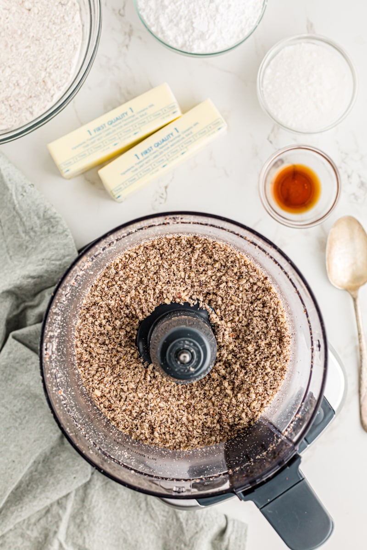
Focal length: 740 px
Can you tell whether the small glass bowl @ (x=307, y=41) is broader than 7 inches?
no
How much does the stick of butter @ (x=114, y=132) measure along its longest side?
4.7 inches
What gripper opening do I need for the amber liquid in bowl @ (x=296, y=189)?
1.8 inches
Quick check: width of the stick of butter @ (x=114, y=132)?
1.4 inches
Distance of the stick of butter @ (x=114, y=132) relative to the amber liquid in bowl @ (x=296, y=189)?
6.9 inches
